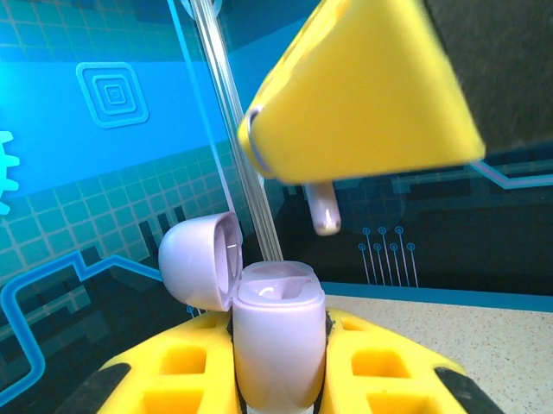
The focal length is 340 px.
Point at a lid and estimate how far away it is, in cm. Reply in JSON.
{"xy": [200, 250], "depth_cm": 6.6}
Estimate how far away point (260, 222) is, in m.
0.885
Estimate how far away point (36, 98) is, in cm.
51.4
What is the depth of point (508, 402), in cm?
41.8
